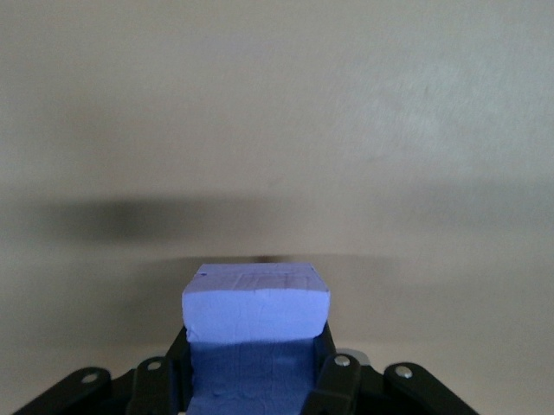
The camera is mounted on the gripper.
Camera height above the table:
8.8 inches.
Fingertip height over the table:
2.7 inches.
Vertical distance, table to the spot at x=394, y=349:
0.0 inches.
